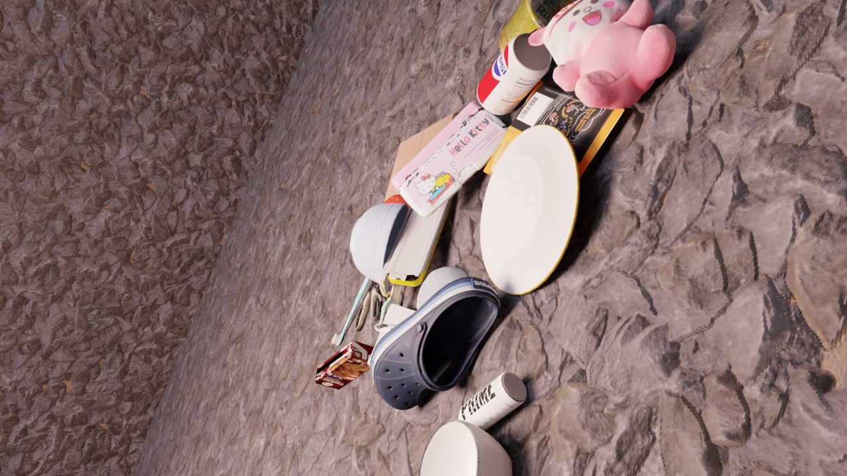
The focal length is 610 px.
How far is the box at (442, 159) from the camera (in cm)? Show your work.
Opposite edges: (406, 203), (496, 116)
Physical size ≈ 20.9 cm
Apparent size = √((496 - 406)² + (203 - 116)²) = 125 px
Distance = focal length · physical size / apparent size = 610 · 20.9 / 125 = 102.0 cm
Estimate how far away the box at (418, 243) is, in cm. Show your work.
Opposite edges: (445, 202), (396, 302)
Physical size ≈ 19.1 cm
Apparent size = √((445 - 396)² + (302 - 202)²) = 111 px
Distance = focal length · physical size / apparent size = 610 · 19.1 / 111 = 105.0 cm
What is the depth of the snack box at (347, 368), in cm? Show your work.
Opposite edges: (319, 384), (372, 346)
Physical size ≈ 12.0 cm
Apparent size = √((372 - 319)² + (384 - 346)²) = 65 px
Distance = focal length · physical size / apparent size = 610 · 12.0 / 65 = 112.6 cm
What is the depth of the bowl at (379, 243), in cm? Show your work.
Opposite edges: (401, 203), (369, 279)
Physical size ≈ 14.4 cm
Apparent size = √((401 - 369)² + (279 - 203)²) = 82 px
Distance = focal length · physical size / apparent size = 610 · 14.4 / 82 = 107.1 cm
